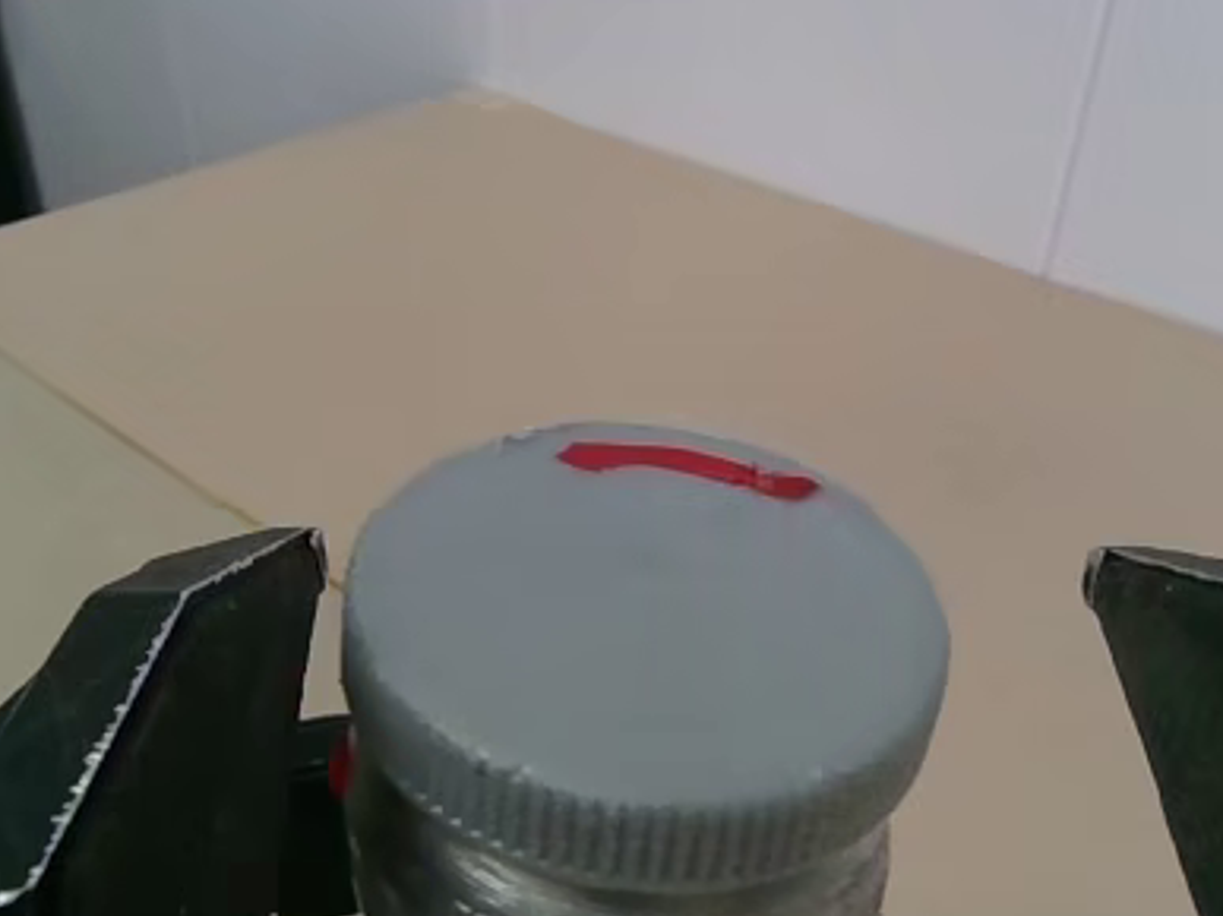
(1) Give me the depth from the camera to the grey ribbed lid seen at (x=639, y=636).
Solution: 0.083 meters.
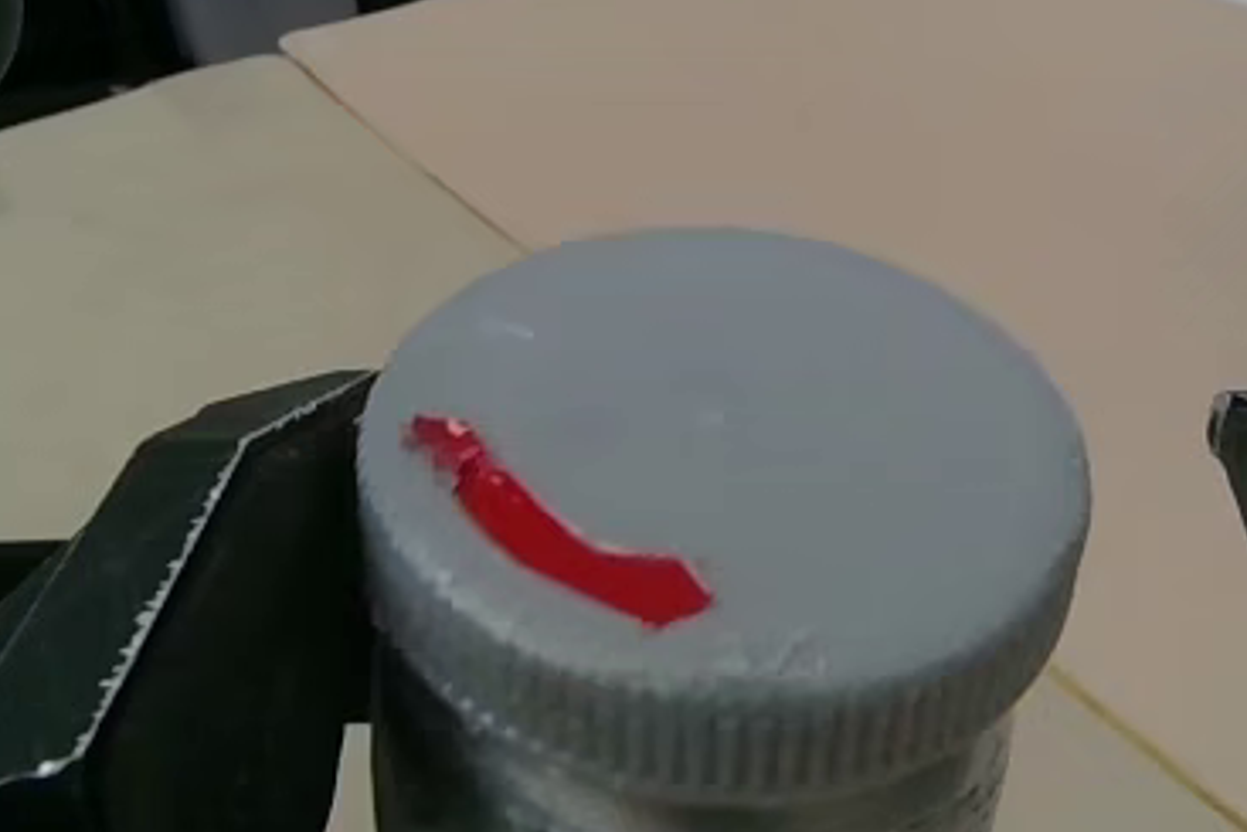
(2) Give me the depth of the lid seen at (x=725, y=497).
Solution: 0.077 meters.
